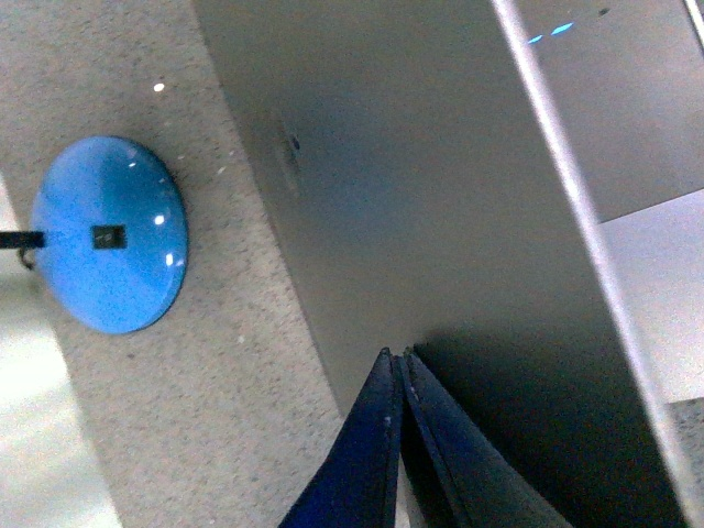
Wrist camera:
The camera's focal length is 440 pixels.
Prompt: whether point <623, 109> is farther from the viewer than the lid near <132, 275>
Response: no

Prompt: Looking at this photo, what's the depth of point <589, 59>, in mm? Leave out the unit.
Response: 193

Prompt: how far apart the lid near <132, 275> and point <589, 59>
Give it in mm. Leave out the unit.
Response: 281

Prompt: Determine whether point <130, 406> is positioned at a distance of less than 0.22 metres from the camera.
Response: no

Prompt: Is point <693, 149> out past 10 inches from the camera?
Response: no

